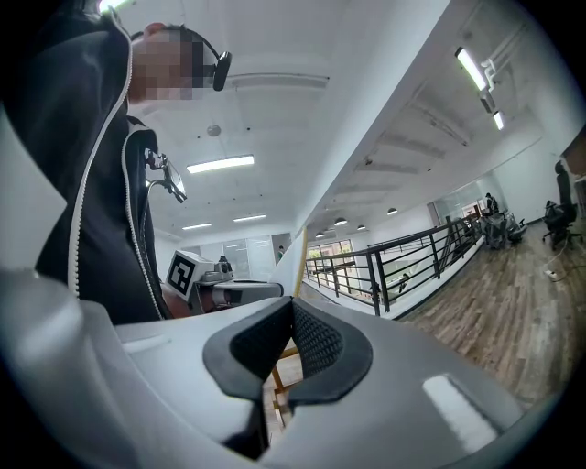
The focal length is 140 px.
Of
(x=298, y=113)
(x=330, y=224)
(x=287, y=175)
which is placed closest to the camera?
(x=298, y=113)

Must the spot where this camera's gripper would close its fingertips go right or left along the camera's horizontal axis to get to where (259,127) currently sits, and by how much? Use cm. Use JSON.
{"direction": "left", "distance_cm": 67.5}

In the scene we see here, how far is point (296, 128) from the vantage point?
8.203 ft

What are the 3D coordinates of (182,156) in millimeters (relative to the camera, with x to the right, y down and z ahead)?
(-2505, -1602, 2398)

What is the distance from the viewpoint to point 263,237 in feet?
19.229

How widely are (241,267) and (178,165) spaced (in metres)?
4.315

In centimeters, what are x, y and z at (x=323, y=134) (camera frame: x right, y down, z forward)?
(51.2, -162.6, 211.8)

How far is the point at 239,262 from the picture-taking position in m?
5.507

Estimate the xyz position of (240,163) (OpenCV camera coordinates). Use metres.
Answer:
(-0.912, -1.084, 2.134)

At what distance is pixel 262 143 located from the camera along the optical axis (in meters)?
2.732

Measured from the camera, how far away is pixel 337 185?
2.240m

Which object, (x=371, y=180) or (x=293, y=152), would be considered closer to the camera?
(x=293, y=152)

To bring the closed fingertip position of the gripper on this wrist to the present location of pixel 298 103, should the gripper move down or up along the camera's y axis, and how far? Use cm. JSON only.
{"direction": "up", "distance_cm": 223.1}

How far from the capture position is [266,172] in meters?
3.764

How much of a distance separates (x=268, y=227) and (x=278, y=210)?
2.960ft

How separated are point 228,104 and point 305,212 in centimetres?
326.4

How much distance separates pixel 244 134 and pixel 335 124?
180.7 cm

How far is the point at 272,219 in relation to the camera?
6006 mm

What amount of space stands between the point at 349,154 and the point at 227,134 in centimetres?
234.6

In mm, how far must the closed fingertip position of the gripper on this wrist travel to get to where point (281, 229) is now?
5903

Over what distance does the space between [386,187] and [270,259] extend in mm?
6284

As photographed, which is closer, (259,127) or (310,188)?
(259,127)

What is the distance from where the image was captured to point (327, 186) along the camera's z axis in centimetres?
232.6

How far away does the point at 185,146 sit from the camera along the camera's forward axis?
86.03 inches

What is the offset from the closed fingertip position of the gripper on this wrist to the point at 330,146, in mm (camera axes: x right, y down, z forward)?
(581, -1360, 1893)

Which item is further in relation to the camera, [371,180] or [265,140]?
[371,180]

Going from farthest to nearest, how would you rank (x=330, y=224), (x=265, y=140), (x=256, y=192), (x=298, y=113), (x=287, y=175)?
(x=330, y=224) > (x=256, y=192) > (x=287, y=175) > (x=265, y=140) > (x=298, y=113)
